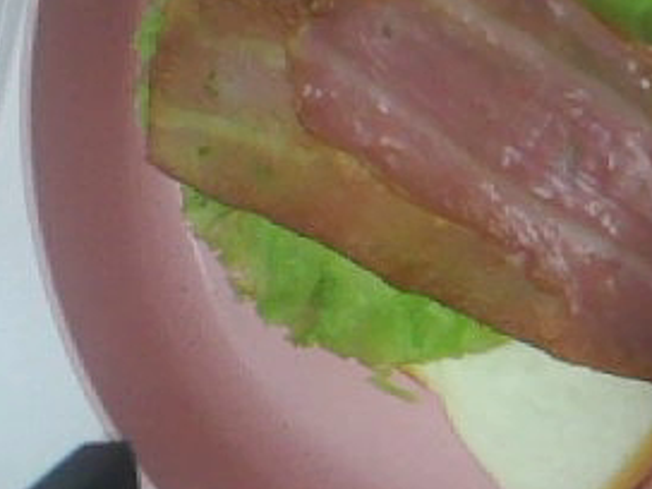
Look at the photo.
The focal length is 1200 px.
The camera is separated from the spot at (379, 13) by 8.4 inches.
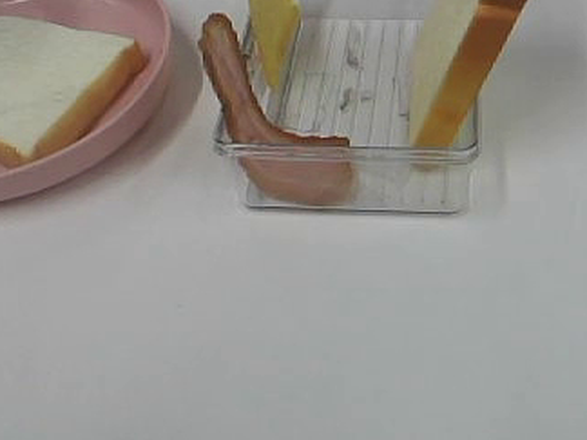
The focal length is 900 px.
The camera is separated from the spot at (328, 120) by 20.9 inches.
